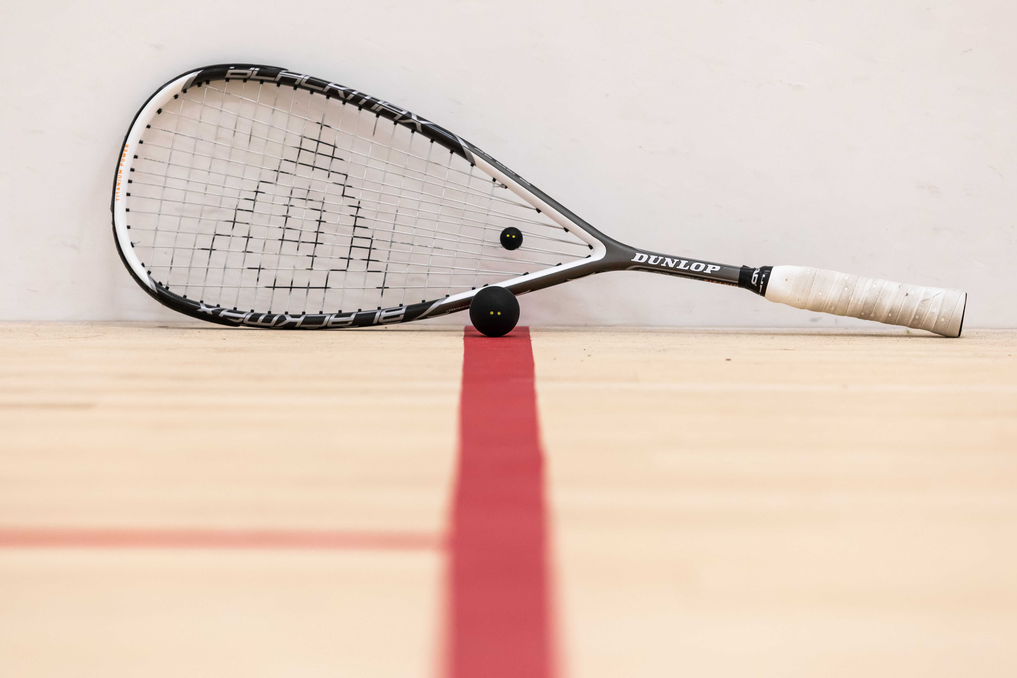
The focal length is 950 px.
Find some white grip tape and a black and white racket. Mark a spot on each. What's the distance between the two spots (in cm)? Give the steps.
White grip tape: at (868, 299), depth ≈ 70.0 cm
Black and white racket: at (378, 214), depth ≈ 81.1 cm
Gap across the image ≈ 38.1 cm
Depth gap = 81.1 - 70.0 = 11.1 cm
Straight-line distance = √(gap across the image² + depth gap²) = √(38.1² + 11.1²) = 39.7 cm
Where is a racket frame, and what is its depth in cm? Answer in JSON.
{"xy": [432, 131], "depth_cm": 74.6}
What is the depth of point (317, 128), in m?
0.81
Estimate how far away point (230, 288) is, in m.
0.82
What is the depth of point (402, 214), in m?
0.81
